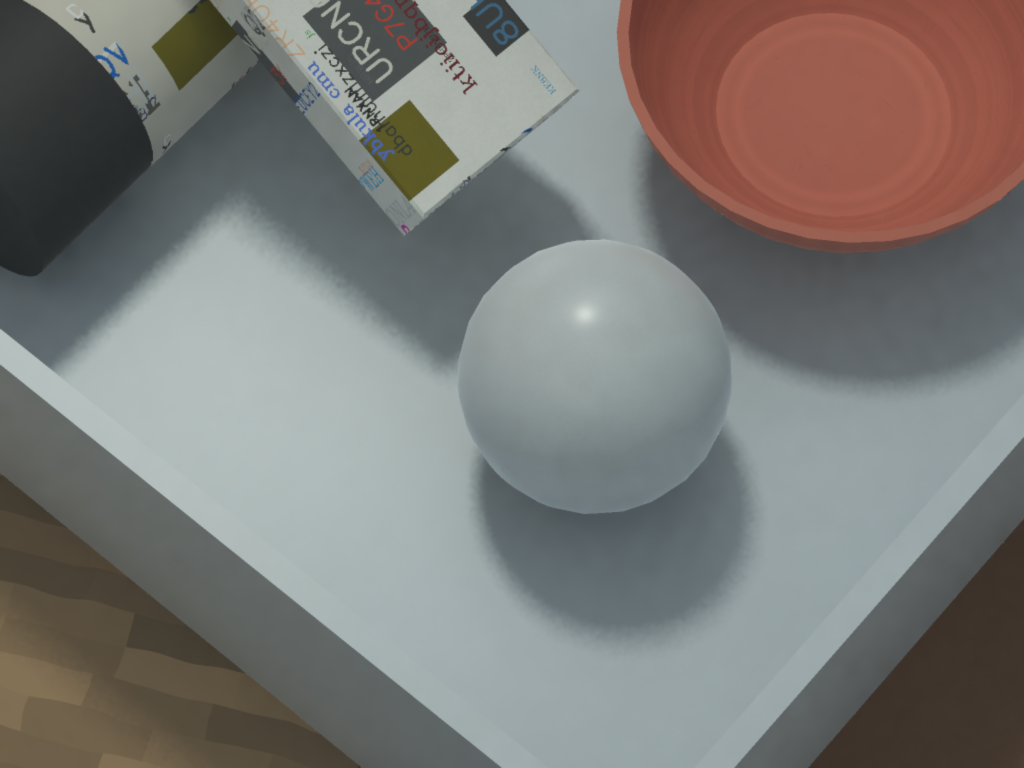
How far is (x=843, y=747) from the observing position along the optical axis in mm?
914

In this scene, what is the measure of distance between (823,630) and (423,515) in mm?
131

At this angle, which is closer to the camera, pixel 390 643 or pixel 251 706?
pixel 390 643

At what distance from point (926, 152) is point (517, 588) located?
162 mm

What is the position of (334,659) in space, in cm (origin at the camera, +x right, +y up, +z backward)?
(-4.1, -6.3, -85.9)

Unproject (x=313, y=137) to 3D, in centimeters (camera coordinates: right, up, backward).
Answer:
(-5.2, 6.4, -98.3)

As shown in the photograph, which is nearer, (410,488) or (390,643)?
(390,643)

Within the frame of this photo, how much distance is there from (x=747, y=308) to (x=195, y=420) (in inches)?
5.66

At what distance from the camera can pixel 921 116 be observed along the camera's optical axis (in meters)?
0.984

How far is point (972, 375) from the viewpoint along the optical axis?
3.135ft

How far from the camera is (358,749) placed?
35.42 inches

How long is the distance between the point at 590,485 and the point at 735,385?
73 mm

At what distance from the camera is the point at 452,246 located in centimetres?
97.0

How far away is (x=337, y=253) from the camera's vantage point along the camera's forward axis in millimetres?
968

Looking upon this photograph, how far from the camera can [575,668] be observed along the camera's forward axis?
0.918 meters

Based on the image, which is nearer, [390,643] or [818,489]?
[390,643]

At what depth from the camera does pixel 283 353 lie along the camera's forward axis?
0.955 m

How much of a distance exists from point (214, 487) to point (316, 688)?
7.5 cm

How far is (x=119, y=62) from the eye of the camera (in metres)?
0.929

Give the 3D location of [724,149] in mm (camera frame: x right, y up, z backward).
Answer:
(55, 61, -978)

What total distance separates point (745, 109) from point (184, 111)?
5.83 inches
